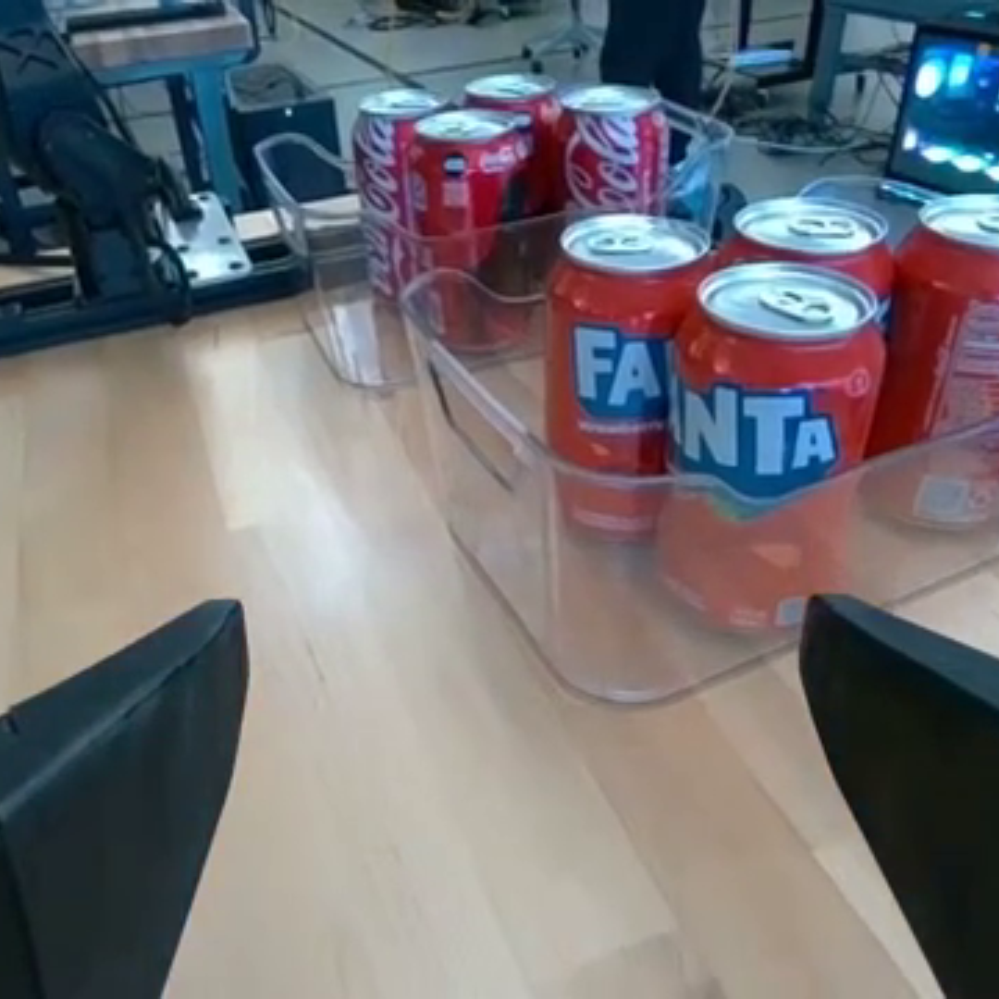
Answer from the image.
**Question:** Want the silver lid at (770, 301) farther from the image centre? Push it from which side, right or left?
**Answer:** Left

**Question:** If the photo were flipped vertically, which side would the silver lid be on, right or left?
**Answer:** Right

